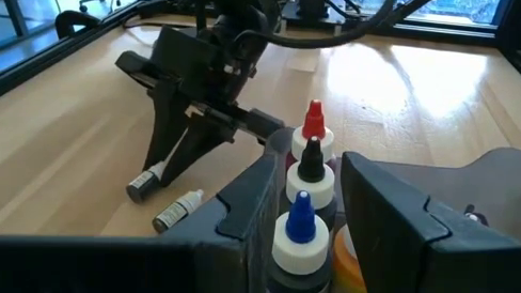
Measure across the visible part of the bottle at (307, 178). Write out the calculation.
Actual size: about 2.8 cm
Opposite edges: (286, 173), (333, 186)
Apparent size = sqrt((333 - 286)^2 + (186 - 173)^2) = 49 px
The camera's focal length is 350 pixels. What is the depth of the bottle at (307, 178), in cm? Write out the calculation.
Distance = focal length * actual size / apparent size = 350 * 2.8 / 49 = 20.0 cm
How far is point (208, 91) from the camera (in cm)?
30.6
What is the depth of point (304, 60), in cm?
57.8
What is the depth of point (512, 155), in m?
0.26
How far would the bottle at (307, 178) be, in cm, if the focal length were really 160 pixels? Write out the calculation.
Distance = focal length * actual size / apparent size = 160 * 2.8 / 49 = 9.1 cm
